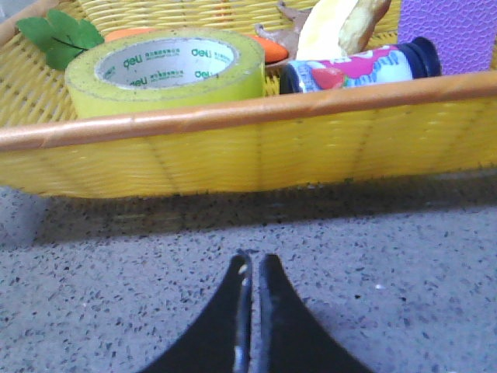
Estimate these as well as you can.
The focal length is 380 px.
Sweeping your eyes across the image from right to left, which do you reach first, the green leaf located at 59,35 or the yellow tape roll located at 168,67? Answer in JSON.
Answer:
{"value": "the yellow tape roll"}
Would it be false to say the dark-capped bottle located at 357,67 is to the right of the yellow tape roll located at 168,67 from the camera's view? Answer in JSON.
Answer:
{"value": "no"}
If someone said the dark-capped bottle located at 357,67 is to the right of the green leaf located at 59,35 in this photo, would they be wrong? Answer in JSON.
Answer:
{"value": "no"}
